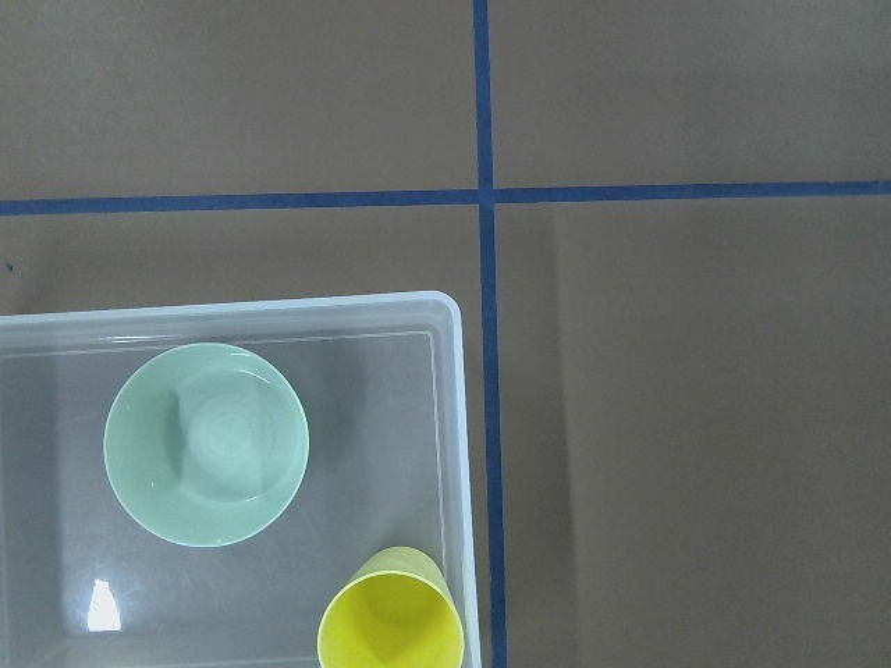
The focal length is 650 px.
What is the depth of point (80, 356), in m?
0.424
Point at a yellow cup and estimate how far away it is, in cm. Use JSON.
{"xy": [391, 631], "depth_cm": 41.0}
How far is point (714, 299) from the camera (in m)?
0.430
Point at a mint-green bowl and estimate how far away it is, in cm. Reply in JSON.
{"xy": [206, 443], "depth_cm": 42.3}
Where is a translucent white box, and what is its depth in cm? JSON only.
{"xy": [455, 419], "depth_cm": 33.9}
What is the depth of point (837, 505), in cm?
42.6
